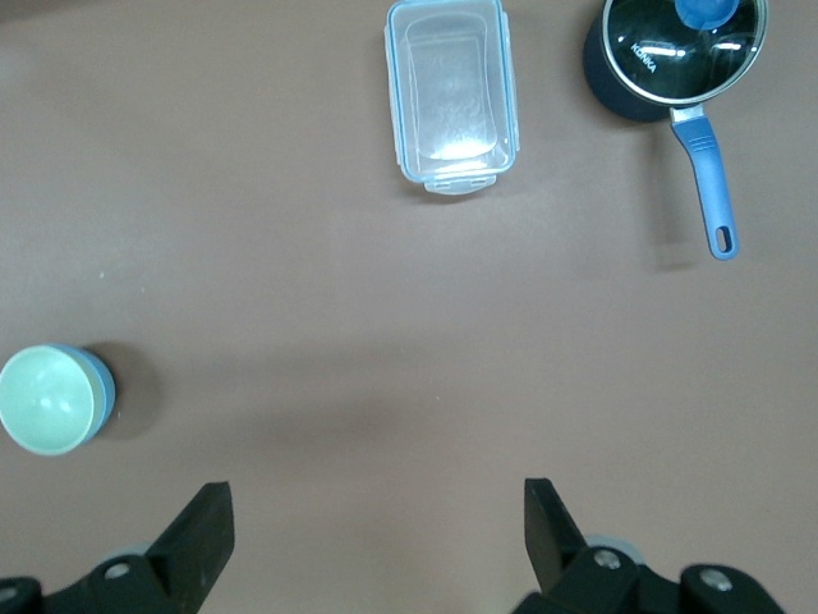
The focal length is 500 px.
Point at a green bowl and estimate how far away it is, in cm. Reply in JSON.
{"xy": [45, 399], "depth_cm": 64.2}
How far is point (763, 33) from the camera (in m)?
0.510
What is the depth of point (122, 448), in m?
0.685
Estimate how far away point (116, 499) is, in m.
0.693
